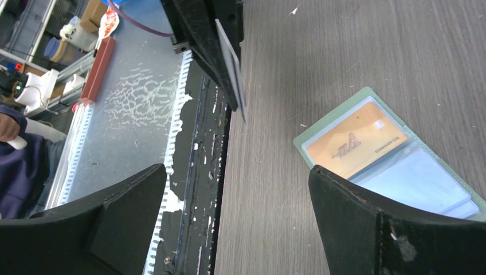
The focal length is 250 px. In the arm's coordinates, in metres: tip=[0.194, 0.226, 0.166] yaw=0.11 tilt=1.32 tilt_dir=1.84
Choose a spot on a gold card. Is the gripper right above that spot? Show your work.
Gold card: pixel (367, 136)
Spot straight below the gripper: (311, 204)
Gap right in the image ≈ 0.069 m
Gap up in the image ≈ 0.062 m
Image right, in the arm's axes = (cos(yaw), sin(yaw)) = (cos(0.11), sin(0.11)) = (0.994, 0.110)
Image up, in the arm's axes = (-sin(yaw), cos(yaw)) = (-0.110, 0.994)
Move = gap right × image right + gap up × image up = 0.069 × (0.994, 0.110) + 0.062 × (-0.110, 0.994) = (0.062, 0.069) m
New position = tip + move = (0.194, 0.226) + (0.062, 0.069) = (0.256, 0.295) m
Distance to move = √(0.062² + 0.069²) = 0.093 m
Lined up (within 0.02 m)? 0.093 ≥ 0.02, so no
